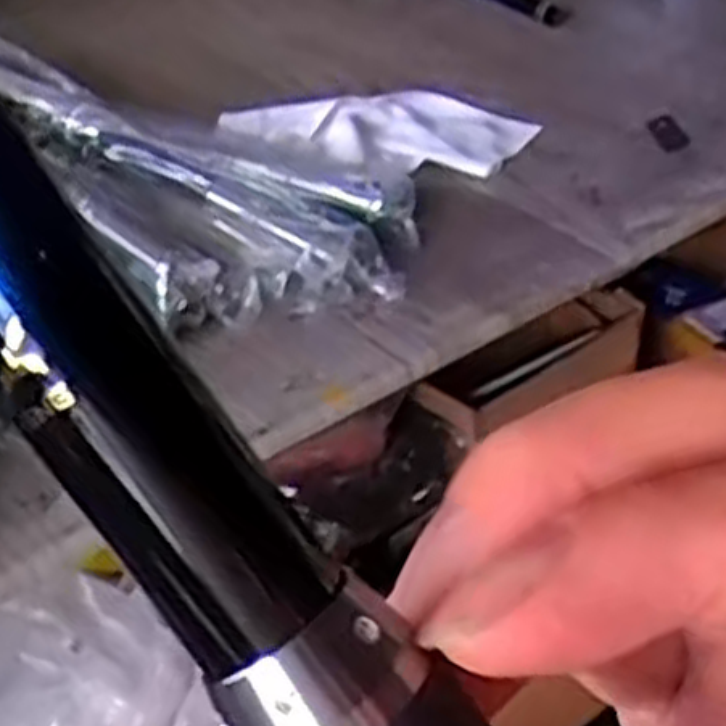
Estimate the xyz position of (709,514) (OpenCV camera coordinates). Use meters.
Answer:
(0.032, 0.014, 0.106)

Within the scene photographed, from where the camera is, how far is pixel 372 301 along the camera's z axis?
53.5cm

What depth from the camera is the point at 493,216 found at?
591mm

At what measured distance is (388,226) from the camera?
1.833 ft

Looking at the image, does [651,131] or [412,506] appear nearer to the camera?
[651,131]

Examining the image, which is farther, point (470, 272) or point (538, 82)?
point (538, 82)

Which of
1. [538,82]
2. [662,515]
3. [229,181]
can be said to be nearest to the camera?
[662,515]

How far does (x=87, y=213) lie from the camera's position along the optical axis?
0.553m

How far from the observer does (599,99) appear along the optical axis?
2.198ft

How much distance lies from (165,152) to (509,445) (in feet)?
1.738

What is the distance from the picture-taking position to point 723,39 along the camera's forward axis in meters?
0.719

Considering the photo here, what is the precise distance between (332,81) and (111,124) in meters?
0.164

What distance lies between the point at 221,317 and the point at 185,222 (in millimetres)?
70

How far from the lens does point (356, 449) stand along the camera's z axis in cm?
117.0

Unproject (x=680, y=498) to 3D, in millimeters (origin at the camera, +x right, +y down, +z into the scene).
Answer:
(30, 13, 109)

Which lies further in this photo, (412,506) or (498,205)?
(412,506)

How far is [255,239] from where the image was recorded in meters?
0.550

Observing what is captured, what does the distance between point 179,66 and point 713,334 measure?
77.4cm

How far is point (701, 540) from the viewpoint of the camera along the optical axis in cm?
10.5

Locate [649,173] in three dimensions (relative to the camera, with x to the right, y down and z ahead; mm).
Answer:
(153, -101, 607)

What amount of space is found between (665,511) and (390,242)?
17.88 inches

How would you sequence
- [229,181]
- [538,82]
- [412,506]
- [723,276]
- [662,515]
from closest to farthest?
[662,515] < [229,181] < [538,82] < [412,506] < [723,276]

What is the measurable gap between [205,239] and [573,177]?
0.198m
